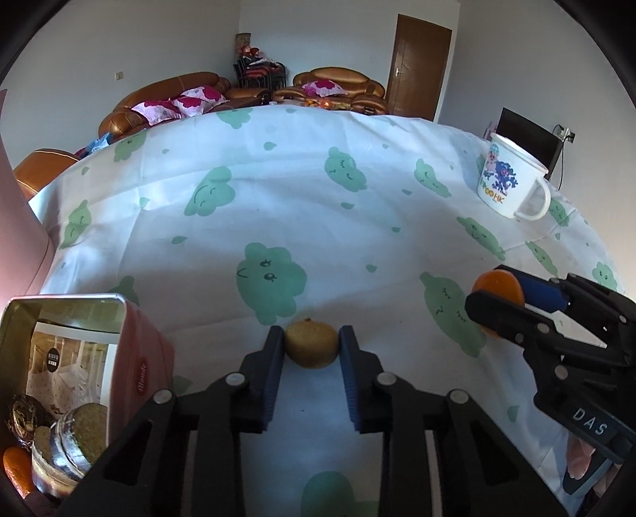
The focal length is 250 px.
**If I'm looking through this camera, how far away is the spot at pixel (172, 186)? Tell me briefly.**
Somewhere near 21 centimeters.

**Straight-line distance, the spot at pixel (283, 166) to the spot at pixel (491, 379)? Tell me briefly.**
Straight line: 27 centimeters.

**How much farther off is the spot at pixel (215, 74) than the spot at pixel (132, 362)? Tell me briefly.**
226 centimeters behind.

**between the spot at pixel (296, 328) and the spot at pixel (283, 166) which is further from camera
Tell me briefly.**
It's the spot at pixel (283, 166).

**Camera-to-spot at pixel (491, 379) range? Tell me briefly.**
Estimated at 11 centimeters.

**How far from the spot at pixel (172, 186) is the spot at pixel (132, 362)? Tell me briefly.**
Approximately 20 centimeters.

**Can you tell how far the spot at pixel (307, 364) is from the camera? Tell me briefly.**
11 centimeters or so.

**Distance, the spot at pixel (215, 74) to the spot at pixel (307, 364)? Tell me briefly.**
About 380 centimeters, straight-line.

